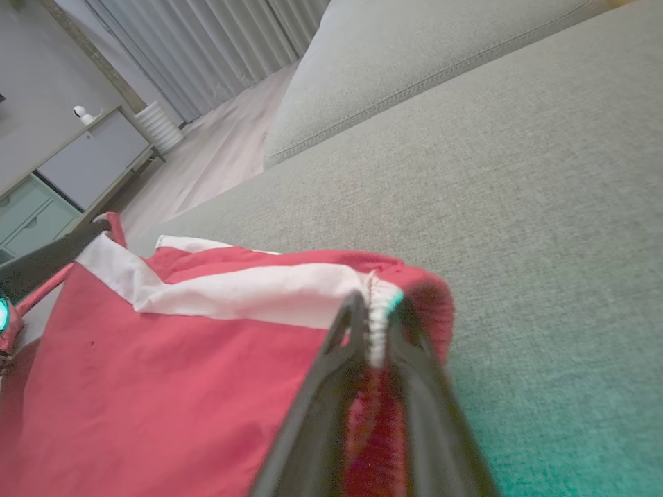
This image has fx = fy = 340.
The spot at (654, 75) appears at a camera distance of 165 millimeters.
Of the spot at (241, 21) and the spot at (550, 261), the camera is closer to the spot at (550, 261).
In this image, the depth of the spot at (374, 216) is roughly 195 millimeters.
In terms of distance to the camera, between the spot at (616, 355) and the spot at (60, 19) the larger belongs to the spot at (60, 19).
Measured from the camera, the spot at (89, 188) is 2313 millimeters away.
